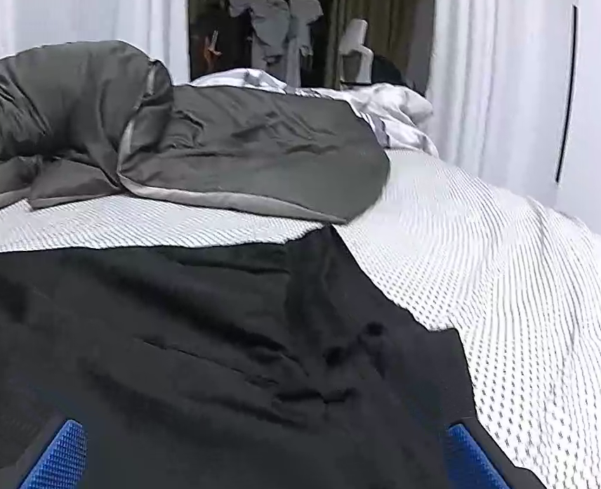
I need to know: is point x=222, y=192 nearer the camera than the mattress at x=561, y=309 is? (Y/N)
N
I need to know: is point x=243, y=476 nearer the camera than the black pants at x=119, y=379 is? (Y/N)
Y
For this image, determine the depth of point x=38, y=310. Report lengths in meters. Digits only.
0.297
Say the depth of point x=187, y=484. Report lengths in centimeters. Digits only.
19.0
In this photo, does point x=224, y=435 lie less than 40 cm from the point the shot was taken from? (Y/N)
Y
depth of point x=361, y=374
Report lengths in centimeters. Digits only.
27.7
